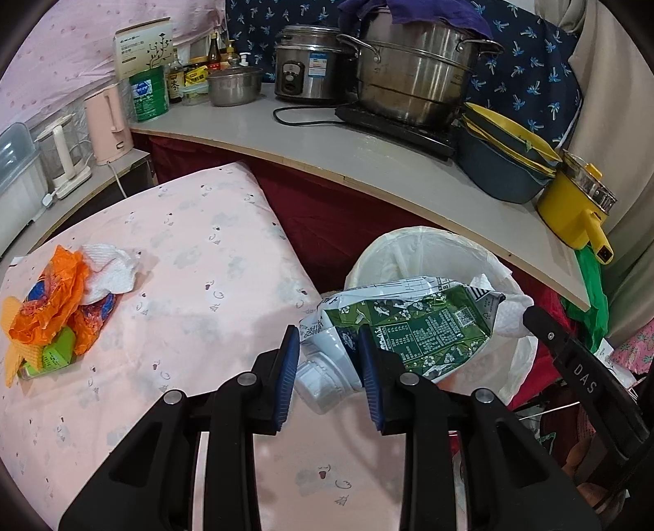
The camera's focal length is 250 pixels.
- From this vantage point, how far off is the pink tablecloth @ (196, 262) in cm? Digits only.
= 27.2
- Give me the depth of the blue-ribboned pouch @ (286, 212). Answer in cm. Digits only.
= Can't see any blue-ribboned pouch
- Find any bin. Give the pixel, then the depth in cm.
= (413, 244), 33.5 cm
